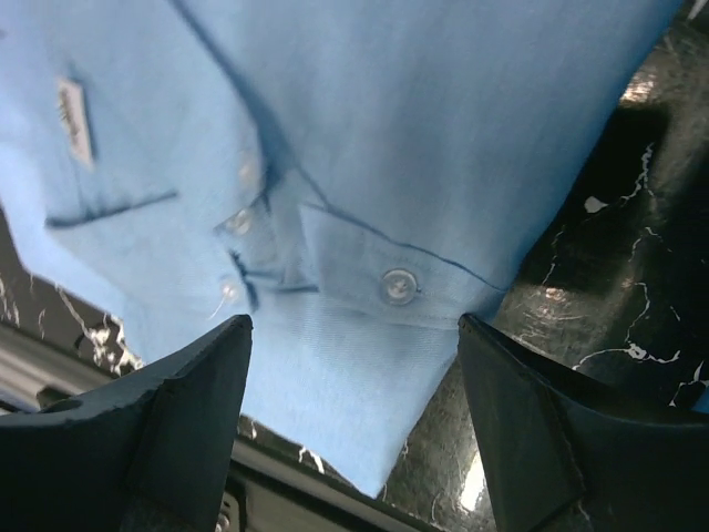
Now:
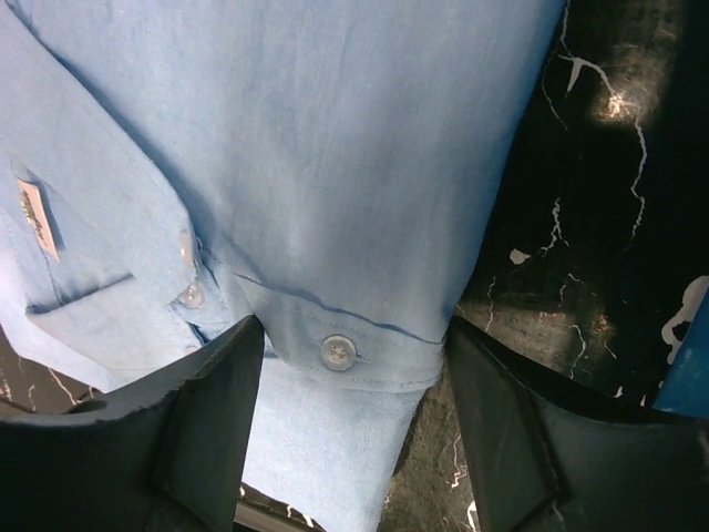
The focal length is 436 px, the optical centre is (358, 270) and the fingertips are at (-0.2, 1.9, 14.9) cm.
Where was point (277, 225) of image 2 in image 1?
[352, 153]
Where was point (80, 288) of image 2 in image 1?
[109, 204]
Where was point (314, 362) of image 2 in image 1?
[370, 295]
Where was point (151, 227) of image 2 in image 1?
[207, 143]
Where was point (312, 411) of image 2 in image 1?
[354, 349]
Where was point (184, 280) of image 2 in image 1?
[237, 204]
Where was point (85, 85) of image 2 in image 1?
out of view
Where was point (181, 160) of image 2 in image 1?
[252, 70]
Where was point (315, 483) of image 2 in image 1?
[338, 423]
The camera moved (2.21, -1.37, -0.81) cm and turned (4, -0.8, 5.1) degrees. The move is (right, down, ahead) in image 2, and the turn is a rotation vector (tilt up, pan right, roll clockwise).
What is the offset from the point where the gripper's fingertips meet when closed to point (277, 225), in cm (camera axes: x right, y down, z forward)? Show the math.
Same point in image 1: (352, 153)
Lens distortion: small
Without the rotation = (352, 153) rotated by (-4, 0.8, -5.1) degrees = (349, 186)
Parallax in x = 349 - 277 = 72 px
Pixels from centre = 349 - 358 = -9 px
Depth = (focal length * move right - pixels from centre * move ahead) / parallax = (436 * 2.21 - (-9) * (-0.81)) / 72 = (963.56 - 7.29) / 72 = 956.27 / 72 = 13.3 cm
Right of the camera = (x - centre x) * depth / focal length = (277 - 358) * 13.3 / 436 = -2.5 cm
Down from the camera = (y - centre y) * depth / focal length = (225 - 270) * 13.3 / 436 = -1.4 cm
From the fingertips = (right, down, depth) - fingertips = (-2.5, -1.4, 13.3) - (-0.2, 1.9, 14.9) = (-2.3, -3.3, -1.6) cm
Between the fingers? no
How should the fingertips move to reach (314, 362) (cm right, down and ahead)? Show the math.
Same point in image 1: (370, 295)
Lens distortion: small
Without the rotation = (370, 295) rotated by (-4, 0.8, -5.1) degrees = (380, 324)
Parallax in x = 380 - 314 = 66 px
Pixels from centre = 380 - 358 = 22 px
Depth = (focal length * move right - pixels from centre * move ahead) / parallax = (436 * 2.21 - 22 * (-0.81)) / 66 = (963.56 - (-17.82)) / 66 = 981.38 / 66 = 14.9 cm
Right of the camera = (x - centre x) * depth / focal length = (314 - 358) * 14.9 / 436 = -1.5 cm
Down from the camera = (y - centre y) * depth / focal length = (362 - 270) * 14.9 / 436 = 3.1 cm
From the fingertips = (right, down, depth) - fingertips = (-1.5, 3.1, 14.9) - (-0.2, 1.9, 14.9) = (-1.3, 1.2, 0.0) cm
Between the fingers? yes
